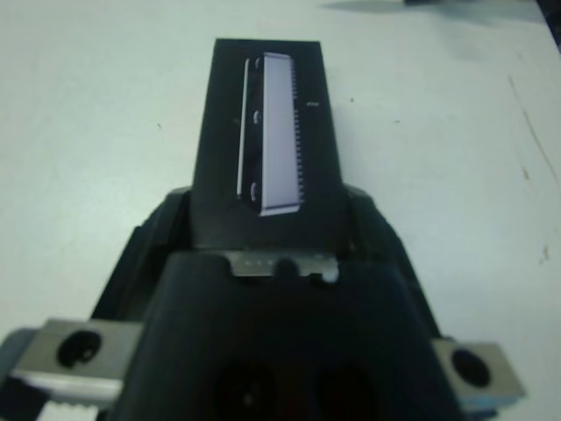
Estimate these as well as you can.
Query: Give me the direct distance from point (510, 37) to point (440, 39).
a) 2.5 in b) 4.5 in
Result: a
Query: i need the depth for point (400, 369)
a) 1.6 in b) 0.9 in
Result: a
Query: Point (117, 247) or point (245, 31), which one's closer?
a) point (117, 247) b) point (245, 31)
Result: a
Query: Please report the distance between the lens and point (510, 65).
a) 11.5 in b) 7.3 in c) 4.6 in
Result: b
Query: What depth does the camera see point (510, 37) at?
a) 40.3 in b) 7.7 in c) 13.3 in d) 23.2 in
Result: b
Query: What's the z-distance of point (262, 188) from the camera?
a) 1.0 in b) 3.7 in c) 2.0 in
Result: b
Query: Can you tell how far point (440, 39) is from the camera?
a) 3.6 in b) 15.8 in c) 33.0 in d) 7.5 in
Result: d
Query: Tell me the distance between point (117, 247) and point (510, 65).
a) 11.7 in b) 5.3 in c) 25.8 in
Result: a
